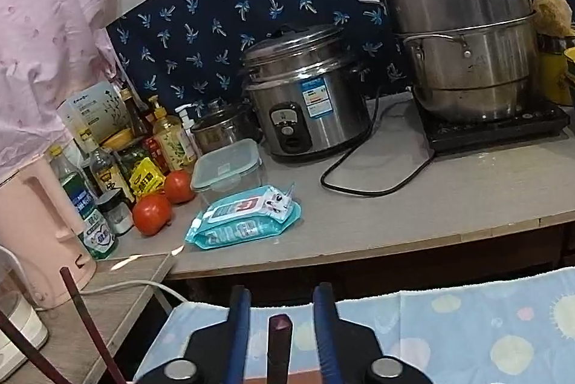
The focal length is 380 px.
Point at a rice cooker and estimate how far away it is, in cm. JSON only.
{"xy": [303, 88], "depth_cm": 70.5}
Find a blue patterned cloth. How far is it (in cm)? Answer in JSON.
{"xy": [182, 42], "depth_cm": 100.5}
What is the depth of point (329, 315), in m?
0.100
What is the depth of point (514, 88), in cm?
53.5
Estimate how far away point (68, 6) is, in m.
0.812
